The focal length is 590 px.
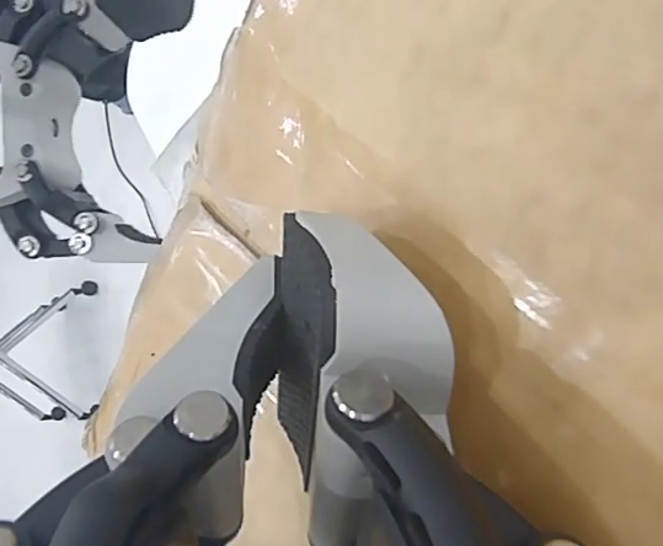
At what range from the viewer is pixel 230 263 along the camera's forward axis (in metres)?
0.152

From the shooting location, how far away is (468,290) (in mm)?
106

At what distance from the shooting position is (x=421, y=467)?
0.248 ft

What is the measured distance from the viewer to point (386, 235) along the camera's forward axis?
0.119 m

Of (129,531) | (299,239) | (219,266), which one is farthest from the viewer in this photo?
(219,266)

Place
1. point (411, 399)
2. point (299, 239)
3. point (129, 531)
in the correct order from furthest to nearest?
point (299, 239), point (411, 399), point (129, 531)

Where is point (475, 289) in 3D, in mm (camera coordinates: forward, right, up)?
(105, 25, -3)

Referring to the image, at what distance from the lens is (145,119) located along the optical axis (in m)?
0.555

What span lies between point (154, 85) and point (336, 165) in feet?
1.567

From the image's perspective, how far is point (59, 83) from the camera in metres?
0.253

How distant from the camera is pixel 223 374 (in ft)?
0.306

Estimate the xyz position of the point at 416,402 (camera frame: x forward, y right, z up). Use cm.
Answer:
(9.1, 1.2, -2.0)

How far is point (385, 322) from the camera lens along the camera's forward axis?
93mm

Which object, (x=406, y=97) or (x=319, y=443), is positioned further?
(x=406, y=97)

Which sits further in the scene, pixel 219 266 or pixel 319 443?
pixel 219 266

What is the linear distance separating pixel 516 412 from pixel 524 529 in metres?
0.026

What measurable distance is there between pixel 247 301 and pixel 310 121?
4.9cm

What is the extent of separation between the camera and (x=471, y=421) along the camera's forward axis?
0.346 ft

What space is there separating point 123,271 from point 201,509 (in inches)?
77.92

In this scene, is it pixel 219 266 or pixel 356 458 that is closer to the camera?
pixel 356 458

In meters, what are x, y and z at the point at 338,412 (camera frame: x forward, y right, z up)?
(0.082, 0.001, -0.019)

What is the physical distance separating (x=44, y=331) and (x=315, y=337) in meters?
2.657

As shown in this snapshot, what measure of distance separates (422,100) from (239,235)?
0.062 meters
